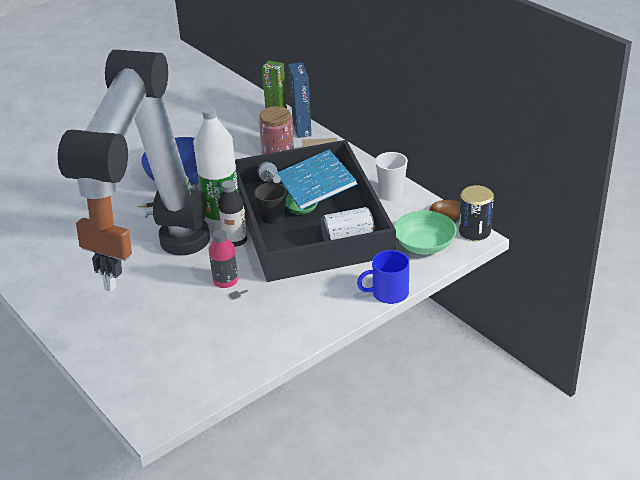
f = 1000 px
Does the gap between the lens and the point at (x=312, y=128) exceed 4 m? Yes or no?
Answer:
No
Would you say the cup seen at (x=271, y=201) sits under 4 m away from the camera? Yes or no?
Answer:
Yes
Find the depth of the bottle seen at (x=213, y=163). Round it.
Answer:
2.2 m
